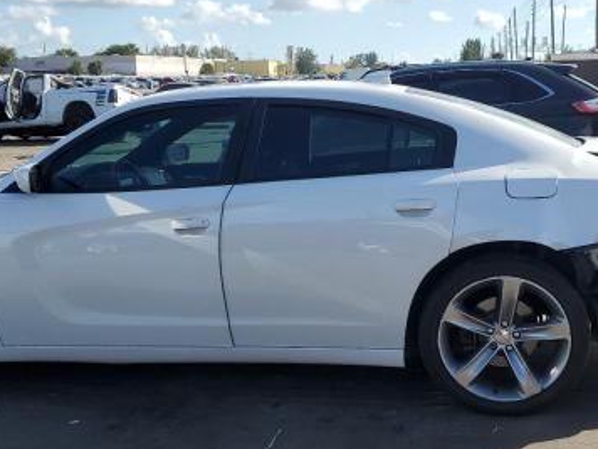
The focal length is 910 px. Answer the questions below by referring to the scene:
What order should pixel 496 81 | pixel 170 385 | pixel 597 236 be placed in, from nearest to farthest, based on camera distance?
pixel 597 236 < pixel 170 385 < pixel 496 81

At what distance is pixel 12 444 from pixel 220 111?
1902 millimetres

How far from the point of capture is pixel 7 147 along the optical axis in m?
26.0

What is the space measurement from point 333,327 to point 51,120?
22.5 metres

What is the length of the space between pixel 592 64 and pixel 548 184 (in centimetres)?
4564

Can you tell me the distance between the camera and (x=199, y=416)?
446 centimetres

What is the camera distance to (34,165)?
4.66 m

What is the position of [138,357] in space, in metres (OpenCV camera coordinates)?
(-0.81, 0.67, 4.59)

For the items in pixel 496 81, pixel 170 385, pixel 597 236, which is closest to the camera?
pixel 597 236

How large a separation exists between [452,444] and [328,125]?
5.37 ft

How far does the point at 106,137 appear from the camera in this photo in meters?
4.66

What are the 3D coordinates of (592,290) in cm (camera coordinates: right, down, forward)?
(138, 31, 431)

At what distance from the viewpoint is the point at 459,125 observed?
4419 millimetres

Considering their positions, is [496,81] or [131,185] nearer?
[131,185]

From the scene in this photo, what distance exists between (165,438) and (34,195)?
1418mm

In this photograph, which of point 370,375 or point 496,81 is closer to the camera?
point 370,375

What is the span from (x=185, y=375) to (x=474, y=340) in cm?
163

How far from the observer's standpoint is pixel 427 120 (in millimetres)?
4442

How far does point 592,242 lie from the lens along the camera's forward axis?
13.6 ft

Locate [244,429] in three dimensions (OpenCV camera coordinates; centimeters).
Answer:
(-26, 97, 428)

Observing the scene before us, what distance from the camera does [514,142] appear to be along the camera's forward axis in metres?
4.37

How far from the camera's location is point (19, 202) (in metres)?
4.65
